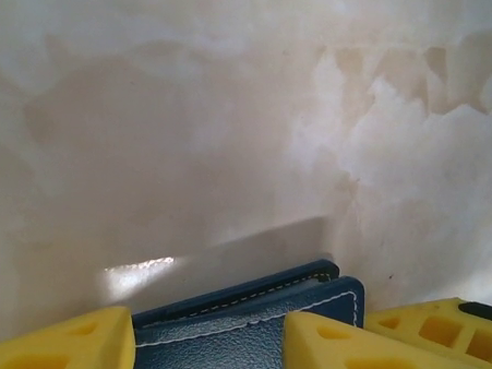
To point directly at the navy grained cover at (x=208, y=367), which way does the arm need to shift in the wrist camera view, upward or downward?
A: down B: up
Answer: A
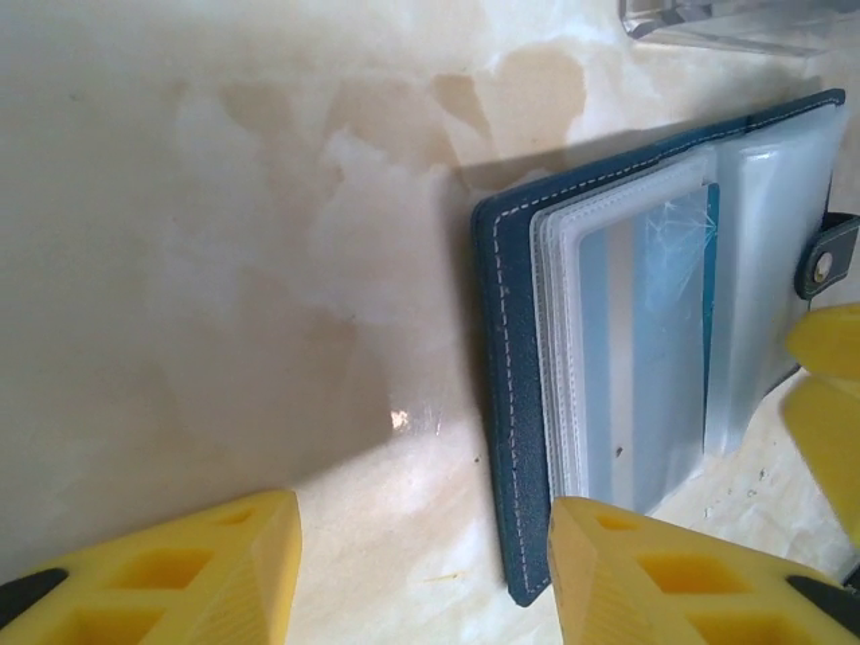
To point directly at the card holder at (x=616, y=261), which way does the arm need to shift in the wrist camera view, upward or downward?
A: down B: up
Answer: B
